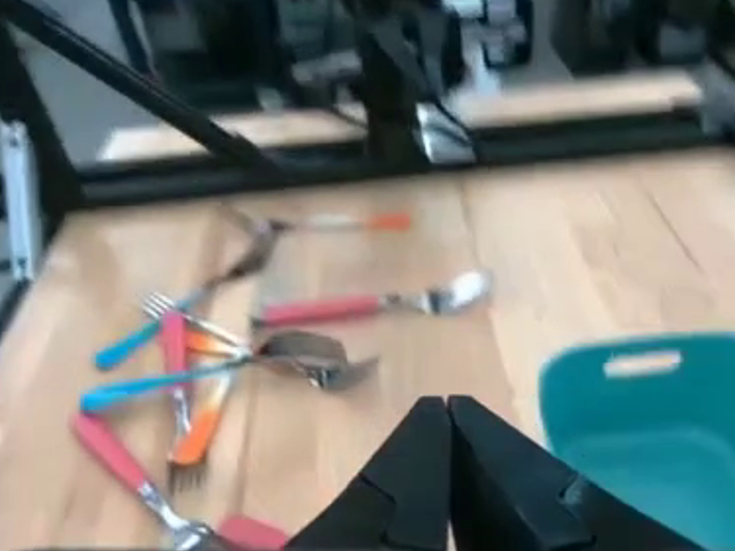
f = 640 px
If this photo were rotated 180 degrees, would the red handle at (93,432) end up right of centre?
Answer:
yes
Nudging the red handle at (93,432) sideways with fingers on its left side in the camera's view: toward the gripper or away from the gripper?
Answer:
toward the gripper
